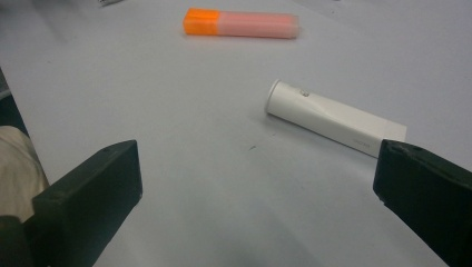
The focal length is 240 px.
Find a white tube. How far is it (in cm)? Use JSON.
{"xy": [335, 119], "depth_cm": 15.4}
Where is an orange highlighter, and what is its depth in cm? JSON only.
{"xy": [205, 21], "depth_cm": 23.8}
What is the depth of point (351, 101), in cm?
18.9
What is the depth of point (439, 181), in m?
0.064
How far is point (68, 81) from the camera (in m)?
0.216
